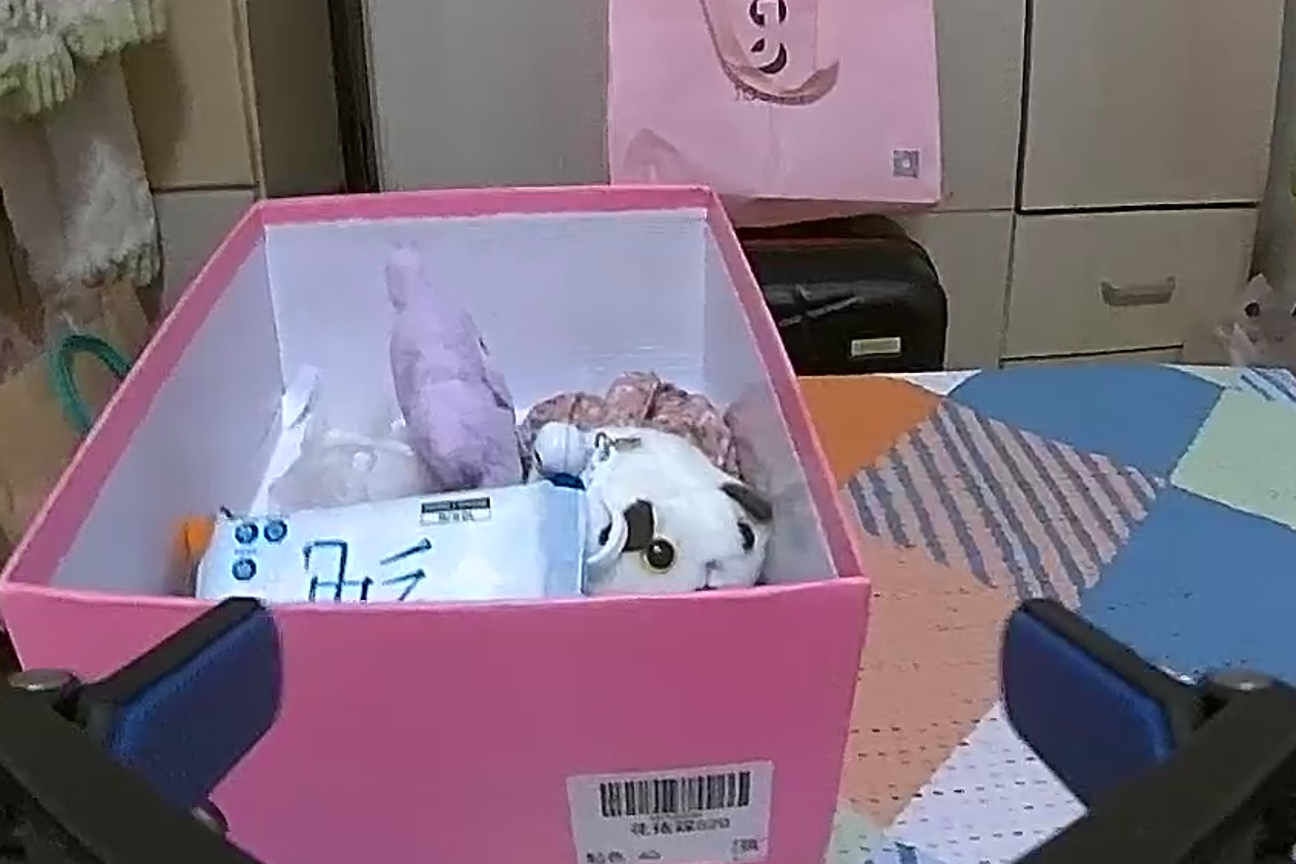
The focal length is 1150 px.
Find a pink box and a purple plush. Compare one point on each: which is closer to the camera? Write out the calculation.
Pink box: at (449, 717), depth ≈ 25.1 cm
Purple plush: at (449, 379), depth ≈ 38.8 cm
Compare the depths: 25.1 < 38.8
Answer: pink box
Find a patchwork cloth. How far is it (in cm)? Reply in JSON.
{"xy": [1152, 533], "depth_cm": 43.7}
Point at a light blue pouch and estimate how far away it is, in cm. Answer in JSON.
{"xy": [387, 556], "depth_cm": 34.1}
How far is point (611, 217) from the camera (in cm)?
49.9
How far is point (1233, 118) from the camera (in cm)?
121.7
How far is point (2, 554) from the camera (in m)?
1.05
